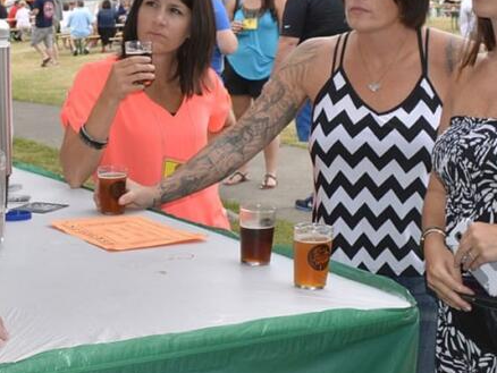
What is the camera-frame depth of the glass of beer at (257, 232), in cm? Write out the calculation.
Opposite edges: (257, 206), (257, 266)
Actual size across the line of sight ≈ 13.2 cm
Size in pixels = 266 − 206 = 60 px
Focal length ≈ 1020 px
Depth = focal length × actual size ÷ size in pixels = 1020 × 13.2 ÷ 60 = 224.4 cm
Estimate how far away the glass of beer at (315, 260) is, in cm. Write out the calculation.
Opposite edges: (312, 222), (312, 289)
Actual size across the line of sight ≈ 13.8 cm
Size in pixels = 289 − 222 = 67 px
Depth = focal length × actual size ÷ size in pixels = 1020 × 13.8 ÷ 67 = 210.1 cm
